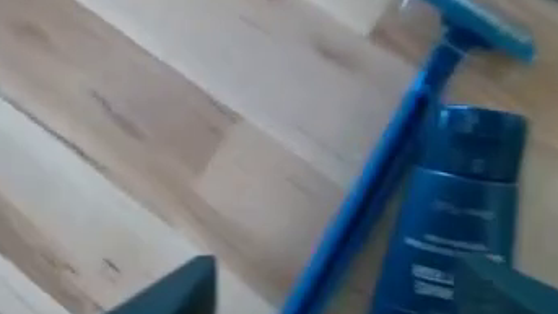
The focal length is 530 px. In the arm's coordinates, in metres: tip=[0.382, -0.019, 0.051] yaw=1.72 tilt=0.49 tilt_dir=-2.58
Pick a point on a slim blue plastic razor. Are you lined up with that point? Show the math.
Slim blue plastic razor: at (391, 174)
Going straight down, the gripper lands at: (366, 256)
Offset right in the image ≈ 0.008 m
Offset up in the image ≈ 0.025 m
Image right, in the arm's axes = (cos(yaw), sin(yaw)) = (cos(1.72), sin(1.72)) = (-0.149, 0.989)
Image up, in the arm's axes = (-sin(yaw), cos(yaw)) = (-0.989, -0.149)
Move = offset right × image right + offset up × image up = 0.008 × (-0.149, 0.989) + 0.025 × (-0.989, -0.149) = (-0.026, 0.004) m
Goal = tip + move = (0.382, -0.019) + (-0.026, 0.004) = (0.356, -0.015) m
Distance to move = √((-0.026)² + 0.004²) = 0.026 m
Lined up (within 0.02 m)? 0.026 ≥ 0.02, so no
